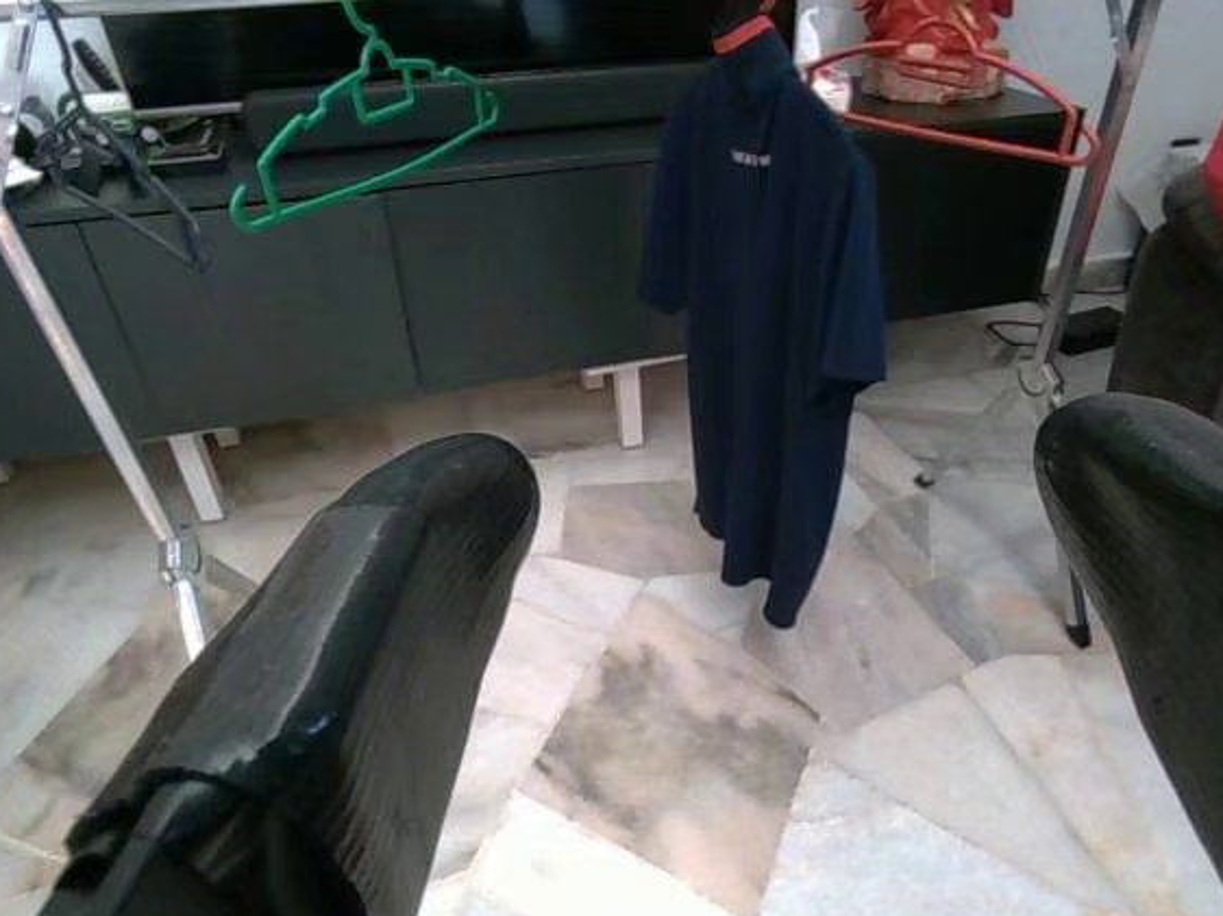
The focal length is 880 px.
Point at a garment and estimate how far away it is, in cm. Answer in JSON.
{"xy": [764, 220], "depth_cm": 89.4}
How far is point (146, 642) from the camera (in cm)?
121.8
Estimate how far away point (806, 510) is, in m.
1.010
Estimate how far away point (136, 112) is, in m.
1.238
